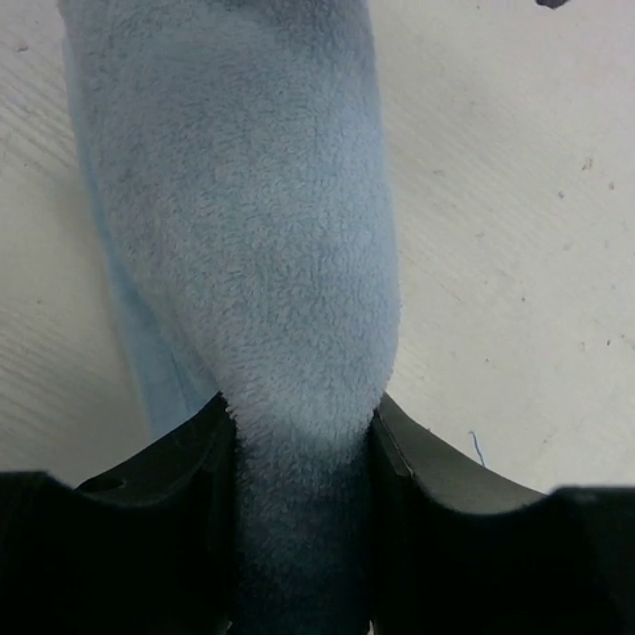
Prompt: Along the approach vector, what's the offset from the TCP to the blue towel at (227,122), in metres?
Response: 0.035

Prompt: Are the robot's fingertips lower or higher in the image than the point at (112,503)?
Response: higher

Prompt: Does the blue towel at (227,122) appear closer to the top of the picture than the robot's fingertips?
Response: yes

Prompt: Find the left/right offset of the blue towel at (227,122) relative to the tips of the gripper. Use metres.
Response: left: 0.018

